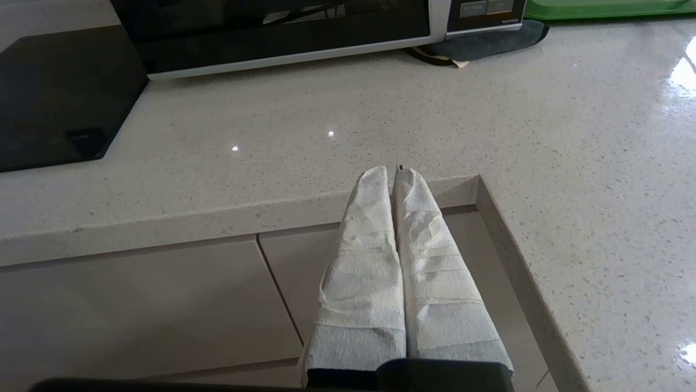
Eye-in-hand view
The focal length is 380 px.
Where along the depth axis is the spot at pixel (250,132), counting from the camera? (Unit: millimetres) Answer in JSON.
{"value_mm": 431}
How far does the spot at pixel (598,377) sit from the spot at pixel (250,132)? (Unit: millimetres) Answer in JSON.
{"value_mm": 380}
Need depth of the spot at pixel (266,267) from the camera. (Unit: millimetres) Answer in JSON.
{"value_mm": 373}
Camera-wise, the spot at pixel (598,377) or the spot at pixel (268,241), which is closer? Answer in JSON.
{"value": "spot at pixel (598,377)"}
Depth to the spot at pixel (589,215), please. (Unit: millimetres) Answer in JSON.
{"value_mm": 287}
